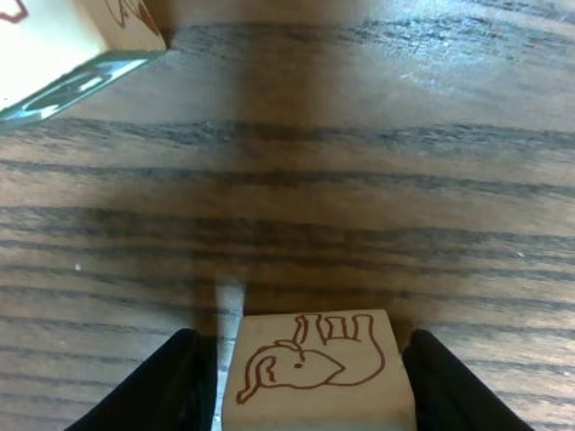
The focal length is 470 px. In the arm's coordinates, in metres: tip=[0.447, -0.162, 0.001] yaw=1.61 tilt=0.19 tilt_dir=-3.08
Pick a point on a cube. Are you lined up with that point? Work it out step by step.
Cube: at (318, 393)
Where the gripper would land: (289, 356)
Offset right in the picture: about 0.005 m
Offset up in the picture: about 0.008 m (measured in the arm's xy plane; from this camera angle, the point appears below the landing spot)
Picture right, in the arm's axes = (cos(yaw), sin(yaw)) = (cos(1.61), sin(1.61)) = (-0.039, 0.999)
Picture up, in the arm's axes = (-sin(yaw), cos(yaw)) = (-0.999, -0.039)
Move = offset right * picture right + offset up * picture up = 0.005 * (-0.039, 0.999) + 0.008 * (-0.999, -0.039) = (-0.008, 0.005) m
Goal = tip + move = (0.447, -0.162) + (-0.008, 0.005) = (0.439, -0.157) m
Length of the move = sqrt((-0.008)^2 + 0.005^2) = 0.009 m
Lined up (within 0.02 m)? 0.009 < 0.02, so yes
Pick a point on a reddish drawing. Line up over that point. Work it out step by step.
Reddish drawing: at (331, 356)
Where the gripper would land: (289, 356)
Offset right in the picture: about 0.007 m
Offset up in the picture: about 0.009 m
Picture right, in the arm's axes = (cos(yaw), sin(yaw)) = (cos(1.61), sin(1.61)) = (-0.039, 0.999)
Picture up, in the arm's axes = (-sin(yaw), cos(yaw)) = (-0.999, -0.039)
Move = offset right * picture right + offset up * picture up = 0.007 * (-0.039, 0.999) + 0.009 * (-0.999, -0.039) = (-0.009, 0.007) m
Goal = tip + move = (0.447, -0.162) + (-0.009, 0.007) = (0.438, -0.155) m
Length of the move = sqrt((-0.009)^2 + 0.007^2) = 0.011 m
Lined up already (within 0.02 m)? 0.011 < 0.02, so yes
